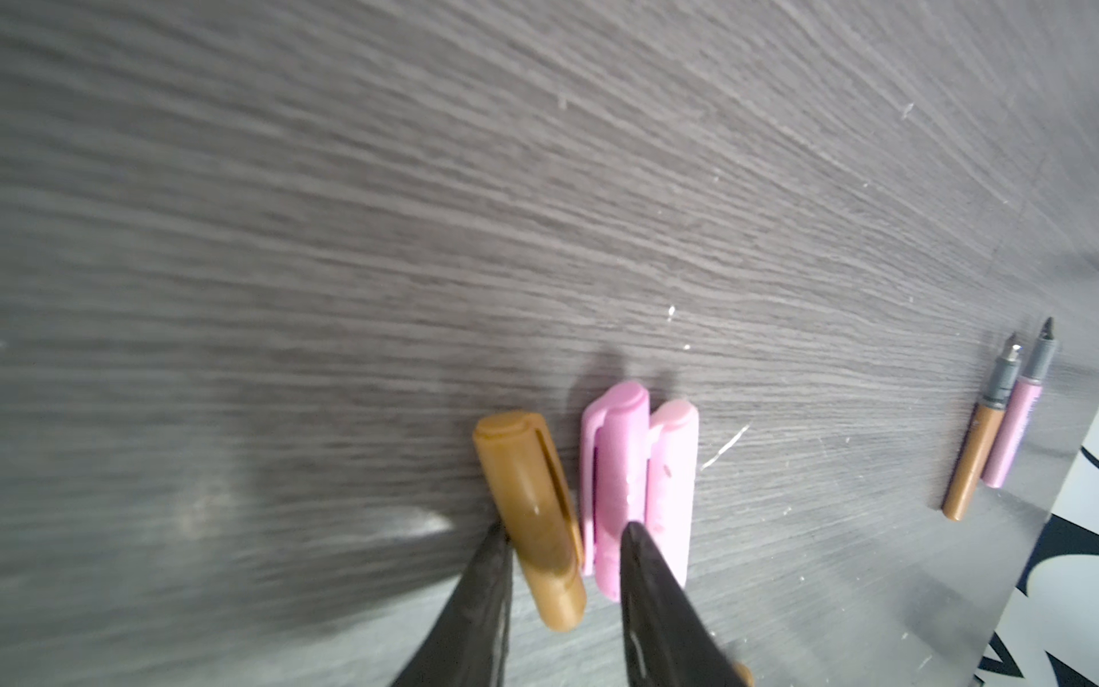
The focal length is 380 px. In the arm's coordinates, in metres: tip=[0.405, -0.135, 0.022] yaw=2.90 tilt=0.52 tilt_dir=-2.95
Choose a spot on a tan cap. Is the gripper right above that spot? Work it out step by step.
Tan cap: pixel (530, 511)
Where the gripper would land: (560, 549)
Error right in the picture ~ -0.009 m
Error up in the picture ~ 0.016 m
Picture right, in the arm's axes = (cos(yaw), sin(yaw)) = (cos(2.90), sin(2.90)) = (-0.971, 0.239)
Picture up, in the arm's axes = (-sin(yaw), cos(yaw)) = (-0.239, -0.971)
Move = error right * picture right + error up * picture up = -0.009 * (-0.971, 0.239) + 0.016 * (-0.239, -0.971) = (0.005, -0.018) m
Target = tip + move = (0.405, -0.135) + (0.005, -0.018) = (0.410, -0.153) m
Length of the move = sqrt(0.005**2 + (-0.018)**2) = 0.019 m
Lined up (within 0.02 m)? 0.019 < 0.02, so yes
